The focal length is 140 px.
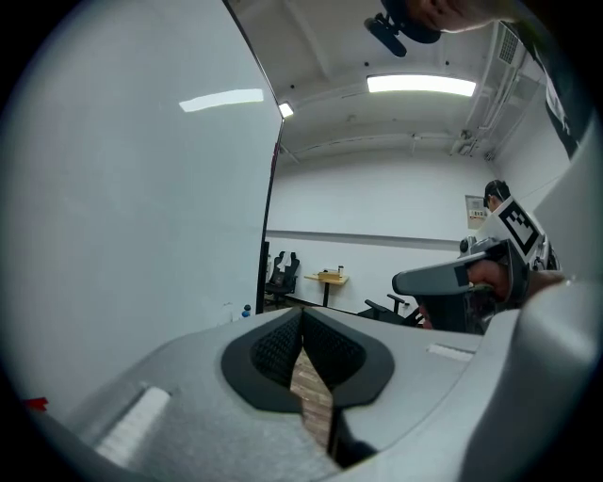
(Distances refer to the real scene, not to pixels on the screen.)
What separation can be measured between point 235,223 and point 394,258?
8.259 feet

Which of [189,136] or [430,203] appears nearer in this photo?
[189,136]

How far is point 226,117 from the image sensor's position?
0.251 meters

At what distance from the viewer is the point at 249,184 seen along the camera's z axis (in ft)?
1.301

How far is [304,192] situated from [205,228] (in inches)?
114.10

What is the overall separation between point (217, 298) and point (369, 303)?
1.451 metres

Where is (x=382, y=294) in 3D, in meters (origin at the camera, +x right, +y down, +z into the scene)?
(1.402, 0.969, 2.161)

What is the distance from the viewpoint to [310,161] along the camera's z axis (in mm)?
2985

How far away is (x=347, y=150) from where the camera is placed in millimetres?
2531

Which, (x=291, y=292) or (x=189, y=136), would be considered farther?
(x=291, y=292)

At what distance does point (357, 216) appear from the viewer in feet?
8.033

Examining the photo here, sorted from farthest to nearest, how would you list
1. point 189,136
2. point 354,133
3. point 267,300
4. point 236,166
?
point 267,300 > point 354,133 > point 236,166 > point 189,136

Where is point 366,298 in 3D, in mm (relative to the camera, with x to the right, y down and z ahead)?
(1160, 1081, 2279)

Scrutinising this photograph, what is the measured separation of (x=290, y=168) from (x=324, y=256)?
86.91 inches

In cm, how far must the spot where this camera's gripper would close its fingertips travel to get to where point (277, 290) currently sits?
239.2

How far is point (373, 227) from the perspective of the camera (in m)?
2.306

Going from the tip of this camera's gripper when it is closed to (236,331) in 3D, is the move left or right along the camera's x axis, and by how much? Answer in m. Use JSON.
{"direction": "left", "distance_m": 0.050}

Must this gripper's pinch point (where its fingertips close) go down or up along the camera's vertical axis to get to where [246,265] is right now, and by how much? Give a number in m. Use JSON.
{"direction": "down", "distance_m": 0.034}

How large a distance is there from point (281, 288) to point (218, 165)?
241.5 cm

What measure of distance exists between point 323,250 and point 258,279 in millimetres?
2321

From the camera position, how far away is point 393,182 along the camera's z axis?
217.8cm

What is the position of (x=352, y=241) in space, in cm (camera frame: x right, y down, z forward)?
(93.1, 6.0, 249.4)

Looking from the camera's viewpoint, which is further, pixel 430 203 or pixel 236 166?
pixel 430 203

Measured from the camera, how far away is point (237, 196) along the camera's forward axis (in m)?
0.353

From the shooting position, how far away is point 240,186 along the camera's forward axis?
14.17 inches

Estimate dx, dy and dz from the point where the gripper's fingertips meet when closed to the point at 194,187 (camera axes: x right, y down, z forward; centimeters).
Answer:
(-21.0, -14.9, 11.3)

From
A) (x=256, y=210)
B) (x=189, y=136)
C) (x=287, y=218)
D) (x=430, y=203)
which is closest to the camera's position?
(x=189, y=136)
